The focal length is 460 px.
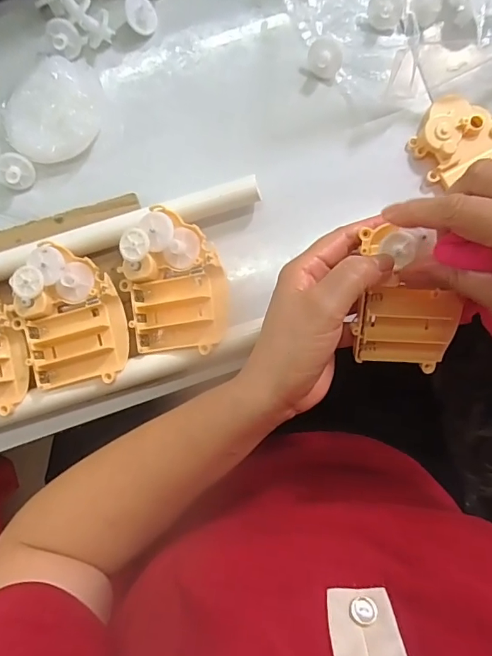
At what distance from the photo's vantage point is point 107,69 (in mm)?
363

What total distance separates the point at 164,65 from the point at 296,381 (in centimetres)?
28.1

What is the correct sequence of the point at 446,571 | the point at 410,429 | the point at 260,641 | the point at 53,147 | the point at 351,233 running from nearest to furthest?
the point at 260,641
the point at 446,571
the point at 351,233
the point at 53,147
the point at 410,429

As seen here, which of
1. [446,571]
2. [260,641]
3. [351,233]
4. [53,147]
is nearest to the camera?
[260,641]

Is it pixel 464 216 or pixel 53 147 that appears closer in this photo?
pixel 464 216

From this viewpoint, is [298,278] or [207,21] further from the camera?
[207,21]

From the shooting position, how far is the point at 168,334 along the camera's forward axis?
1.093 feet

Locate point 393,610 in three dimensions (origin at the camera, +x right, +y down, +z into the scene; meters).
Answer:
(0.072, 0.137, 0.224)

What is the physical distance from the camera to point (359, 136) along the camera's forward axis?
1.197ft

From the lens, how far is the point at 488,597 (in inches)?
8.65

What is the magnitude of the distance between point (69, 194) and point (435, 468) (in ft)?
1.93

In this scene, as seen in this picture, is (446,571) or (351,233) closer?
(446,571)

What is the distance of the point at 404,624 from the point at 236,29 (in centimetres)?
42.0

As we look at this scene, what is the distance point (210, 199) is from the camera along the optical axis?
1.093 feet

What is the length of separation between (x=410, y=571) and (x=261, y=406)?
11.5 cm

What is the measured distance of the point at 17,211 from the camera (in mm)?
369

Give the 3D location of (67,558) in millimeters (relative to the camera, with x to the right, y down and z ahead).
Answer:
(-105, 136, 273)

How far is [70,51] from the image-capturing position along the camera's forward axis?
36.7 centimetres

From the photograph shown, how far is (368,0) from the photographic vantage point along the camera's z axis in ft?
1.17

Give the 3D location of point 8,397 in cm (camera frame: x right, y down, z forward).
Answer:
(-16.8, 4.9, 32.7)

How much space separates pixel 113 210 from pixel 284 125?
0.15 m

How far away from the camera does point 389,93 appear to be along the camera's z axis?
0.36m

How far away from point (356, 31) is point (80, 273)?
0.939ft
